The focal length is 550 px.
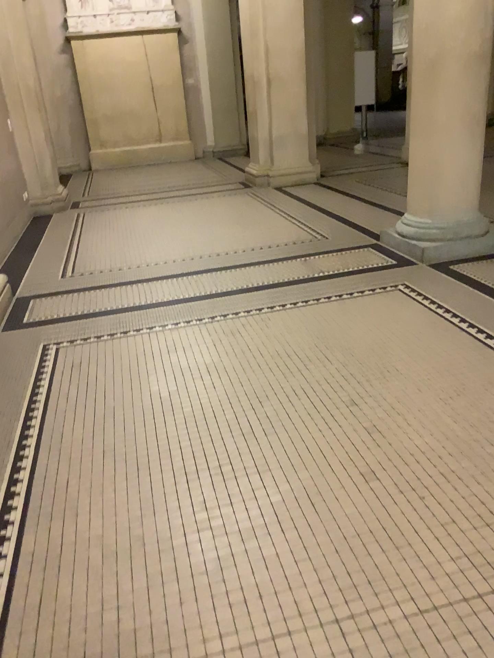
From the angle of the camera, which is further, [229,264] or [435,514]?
[229,264]

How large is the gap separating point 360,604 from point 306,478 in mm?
549

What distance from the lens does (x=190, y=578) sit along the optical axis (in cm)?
164

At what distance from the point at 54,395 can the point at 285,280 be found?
6.40 ft

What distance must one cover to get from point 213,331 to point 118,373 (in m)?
0.68

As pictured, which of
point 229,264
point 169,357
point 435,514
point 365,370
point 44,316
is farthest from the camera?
point 229,264

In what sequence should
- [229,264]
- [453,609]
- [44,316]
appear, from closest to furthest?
[453,609] → [44,316] → [229,264]

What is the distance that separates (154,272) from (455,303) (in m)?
2.32

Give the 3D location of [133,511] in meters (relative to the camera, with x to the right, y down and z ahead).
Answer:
(-0.39, 0.67, 1.93)

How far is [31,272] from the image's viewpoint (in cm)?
473

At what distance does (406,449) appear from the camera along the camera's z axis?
2.12 meters

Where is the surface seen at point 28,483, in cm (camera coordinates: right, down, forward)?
(-85, 63, 214)

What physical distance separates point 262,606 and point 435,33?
3.78 m

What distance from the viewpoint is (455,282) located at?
3717mm

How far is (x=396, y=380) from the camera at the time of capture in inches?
103

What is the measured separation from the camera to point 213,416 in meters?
2.46

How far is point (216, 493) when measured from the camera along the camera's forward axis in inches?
77.8

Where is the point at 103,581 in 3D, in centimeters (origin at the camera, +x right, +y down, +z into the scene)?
(-43, 78, 166)

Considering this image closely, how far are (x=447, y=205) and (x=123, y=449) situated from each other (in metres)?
3.14

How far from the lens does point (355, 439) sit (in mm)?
2205

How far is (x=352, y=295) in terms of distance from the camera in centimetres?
369

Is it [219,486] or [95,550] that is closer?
[95,550]

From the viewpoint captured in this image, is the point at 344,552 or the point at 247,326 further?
the point at 247,326
